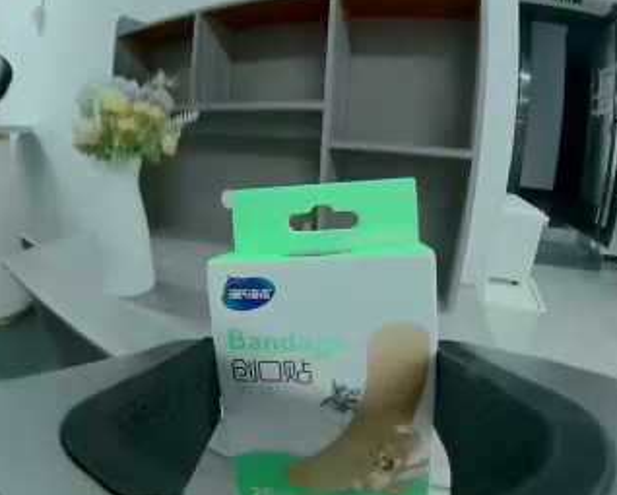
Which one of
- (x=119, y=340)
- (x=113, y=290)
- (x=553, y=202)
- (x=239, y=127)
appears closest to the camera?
(x=119, y=340)

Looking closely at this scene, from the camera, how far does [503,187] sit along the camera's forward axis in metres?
0.49

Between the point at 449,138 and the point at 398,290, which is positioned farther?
the point at 449,138

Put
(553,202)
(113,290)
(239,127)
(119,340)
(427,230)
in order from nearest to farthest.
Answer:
(119,340), (113,290), (427,230), (239,127), (553,202)

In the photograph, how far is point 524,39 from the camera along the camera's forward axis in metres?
2.08

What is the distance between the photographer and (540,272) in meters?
2.24

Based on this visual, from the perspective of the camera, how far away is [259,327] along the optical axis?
83 millimetres

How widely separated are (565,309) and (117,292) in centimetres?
249.3

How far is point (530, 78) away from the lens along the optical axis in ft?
7.24

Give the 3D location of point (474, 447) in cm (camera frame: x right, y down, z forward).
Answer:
(4.1, 5.2, 6.3)

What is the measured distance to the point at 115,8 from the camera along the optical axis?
27.45 inches

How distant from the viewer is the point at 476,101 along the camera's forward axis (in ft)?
1.23

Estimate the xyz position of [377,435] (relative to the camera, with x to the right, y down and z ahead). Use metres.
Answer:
(0.020, 0.058, 0.082)

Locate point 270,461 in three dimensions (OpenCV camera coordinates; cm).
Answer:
(-1.3, 7.1, 8.9)

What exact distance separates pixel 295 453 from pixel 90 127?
1.638 feet

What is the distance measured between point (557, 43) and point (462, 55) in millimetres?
3202

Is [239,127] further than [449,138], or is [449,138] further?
[239,127]

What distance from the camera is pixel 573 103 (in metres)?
2.12

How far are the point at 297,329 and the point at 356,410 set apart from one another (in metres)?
0.03

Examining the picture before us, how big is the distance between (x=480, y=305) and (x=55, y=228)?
1739 millimetres

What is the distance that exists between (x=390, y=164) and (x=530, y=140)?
2996 mm

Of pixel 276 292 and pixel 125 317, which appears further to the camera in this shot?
pixel 125 317

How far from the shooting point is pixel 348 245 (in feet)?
0.30
